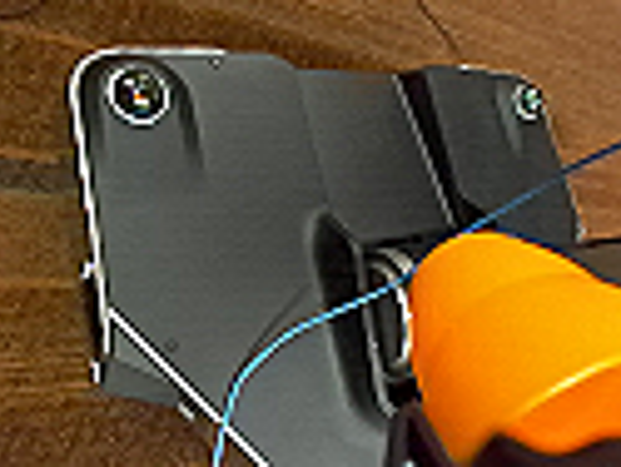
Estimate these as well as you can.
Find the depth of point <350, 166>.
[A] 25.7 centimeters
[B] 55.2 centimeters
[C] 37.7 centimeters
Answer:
[B] 55.2 centimeters
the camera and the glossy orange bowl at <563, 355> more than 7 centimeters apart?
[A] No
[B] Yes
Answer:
[B] Yes
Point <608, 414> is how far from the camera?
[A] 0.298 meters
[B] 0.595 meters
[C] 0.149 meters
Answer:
[C] 0.149 meters
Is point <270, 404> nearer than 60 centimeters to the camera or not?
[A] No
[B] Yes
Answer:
[B] Yes
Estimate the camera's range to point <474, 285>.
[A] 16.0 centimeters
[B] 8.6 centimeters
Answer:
[A] 16.0 centimeters
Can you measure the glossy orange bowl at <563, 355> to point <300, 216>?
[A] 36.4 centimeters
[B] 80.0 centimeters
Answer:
[A] 36.4 centimeters
